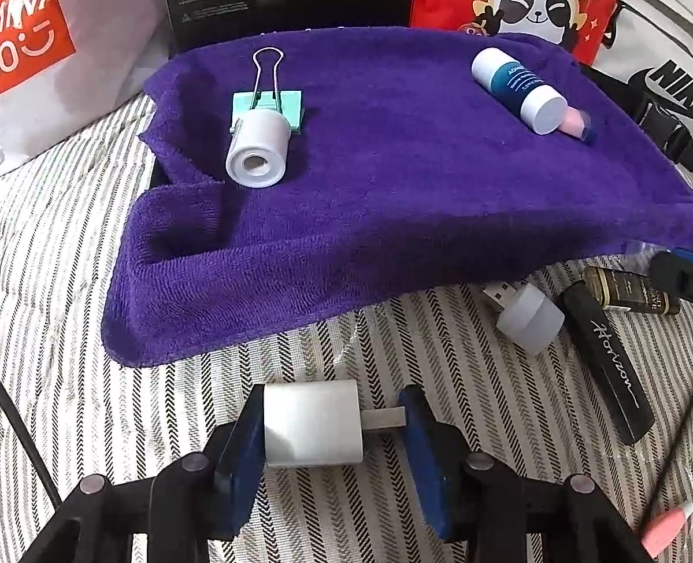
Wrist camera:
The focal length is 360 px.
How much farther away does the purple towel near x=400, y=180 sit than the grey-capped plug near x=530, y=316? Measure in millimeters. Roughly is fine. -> 53
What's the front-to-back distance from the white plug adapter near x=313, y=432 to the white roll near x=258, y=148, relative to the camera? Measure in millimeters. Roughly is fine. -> 57
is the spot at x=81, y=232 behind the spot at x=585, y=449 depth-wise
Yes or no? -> yes
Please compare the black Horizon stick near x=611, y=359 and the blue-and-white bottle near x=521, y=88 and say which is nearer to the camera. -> black Horizon stick
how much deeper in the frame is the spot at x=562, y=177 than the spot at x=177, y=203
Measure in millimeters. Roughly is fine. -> 62
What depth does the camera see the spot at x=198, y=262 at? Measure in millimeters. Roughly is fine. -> 106
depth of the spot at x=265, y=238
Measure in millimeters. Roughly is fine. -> 153
